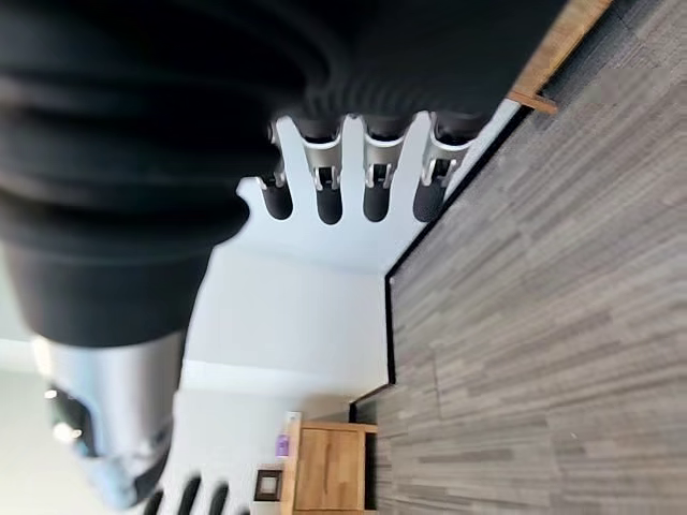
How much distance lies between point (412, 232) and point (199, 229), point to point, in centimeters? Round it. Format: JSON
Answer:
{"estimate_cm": 151}
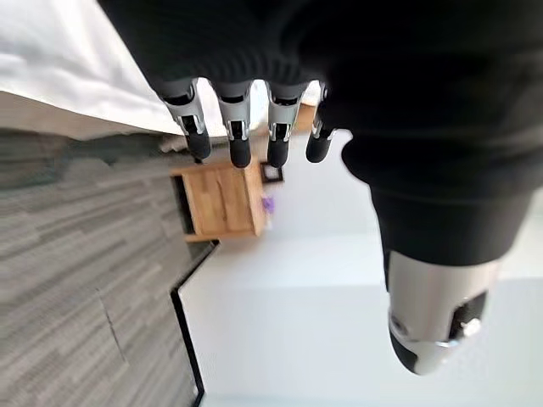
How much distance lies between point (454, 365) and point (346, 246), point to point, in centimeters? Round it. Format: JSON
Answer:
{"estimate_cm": 64}
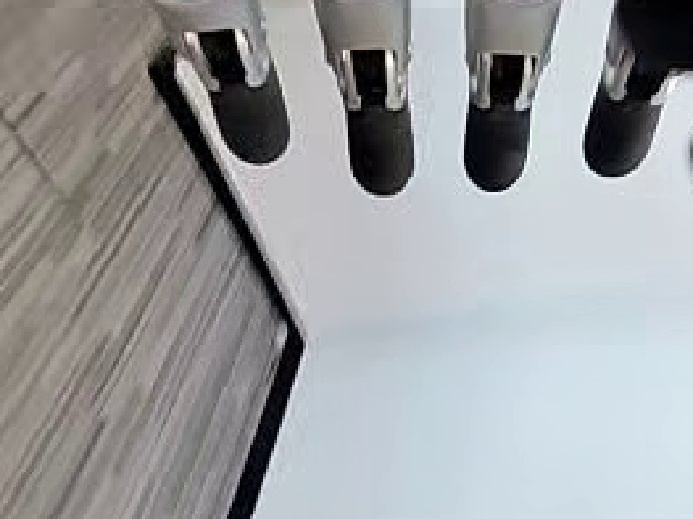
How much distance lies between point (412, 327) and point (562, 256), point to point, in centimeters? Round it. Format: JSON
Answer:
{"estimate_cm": 33}
